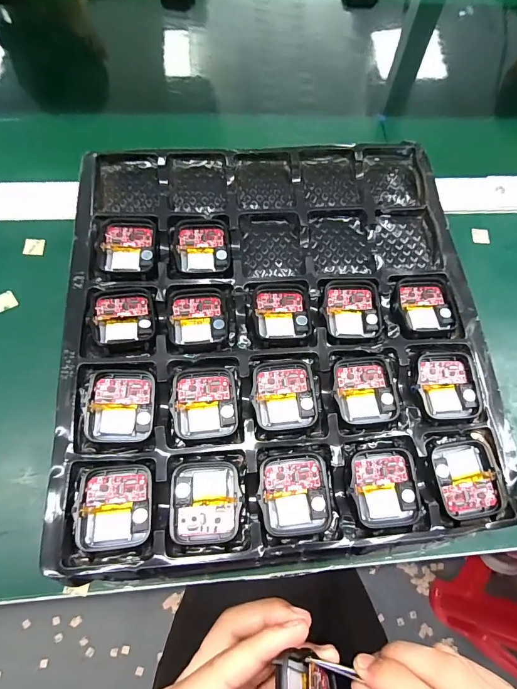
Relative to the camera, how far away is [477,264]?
337 millimetres

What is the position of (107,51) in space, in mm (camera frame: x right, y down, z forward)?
(-348, -671, 983)

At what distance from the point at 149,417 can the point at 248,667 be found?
13.9 cm

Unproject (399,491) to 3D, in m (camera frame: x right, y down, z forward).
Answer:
(0.081, 0.085, 0.192)

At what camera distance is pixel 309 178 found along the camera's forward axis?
30.2 centimetres

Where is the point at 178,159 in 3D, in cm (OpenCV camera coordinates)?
(-5.9, -13.7, 30.4)

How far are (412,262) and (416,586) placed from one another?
90.0 centimetres

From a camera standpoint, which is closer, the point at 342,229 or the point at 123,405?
the point at 123,405

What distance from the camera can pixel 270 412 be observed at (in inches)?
8.46

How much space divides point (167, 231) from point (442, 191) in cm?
28.7

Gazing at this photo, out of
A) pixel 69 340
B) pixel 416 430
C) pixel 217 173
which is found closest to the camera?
pixel 416 430

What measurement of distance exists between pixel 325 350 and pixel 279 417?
0.05 metres

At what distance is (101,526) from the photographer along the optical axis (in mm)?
183

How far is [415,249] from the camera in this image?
0.27 m

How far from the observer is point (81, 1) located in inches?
35.30

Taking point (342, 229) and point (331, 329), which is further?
point (342, 229)

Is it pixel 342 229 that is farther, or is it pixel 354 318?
pixel 342 229

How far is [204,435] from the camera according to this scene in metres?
0.21

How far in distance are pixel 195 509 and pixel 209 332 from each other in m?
0.11

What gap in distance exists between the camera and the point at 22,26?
86.9cm

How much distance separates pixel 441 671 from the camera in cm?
15.4

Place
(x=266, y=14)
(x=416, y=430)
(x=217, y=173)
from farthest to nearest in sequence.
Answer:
(x=266, y=14), (x=217, y=173), (x=416, y=430)

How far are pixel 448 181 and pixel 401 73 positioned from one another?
1.404 ft
